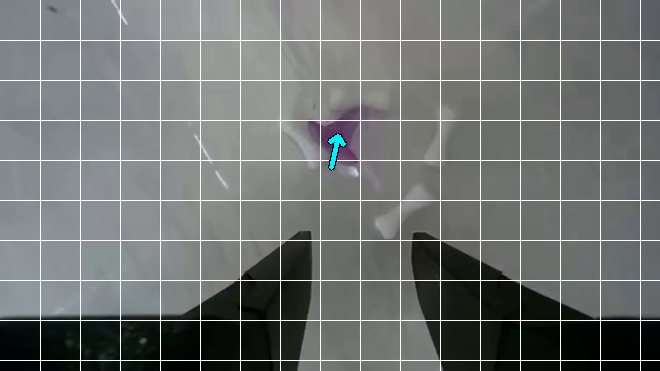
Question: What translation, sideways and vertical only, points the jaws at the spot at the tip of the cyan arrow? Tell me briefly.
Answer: Shift it 0.8 cm to the left and 2.9 cm up.

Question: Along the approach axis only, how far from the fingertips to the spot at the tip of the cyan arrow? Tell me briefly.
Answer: Close to 3.8 cm.

